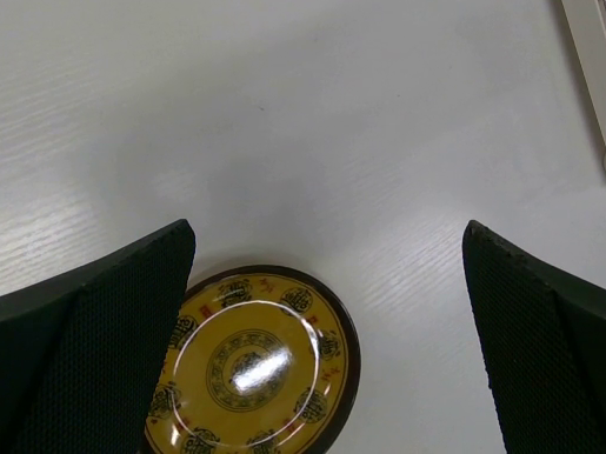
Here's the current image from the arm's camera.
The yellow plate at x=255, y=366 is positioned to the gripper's left.
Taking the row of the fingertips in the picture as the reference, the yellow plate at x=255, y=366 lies below it.
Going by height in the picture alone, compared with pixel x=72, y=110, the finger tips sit lower.
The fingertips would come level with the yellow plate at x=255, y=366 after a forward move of 1.4 centimetres.
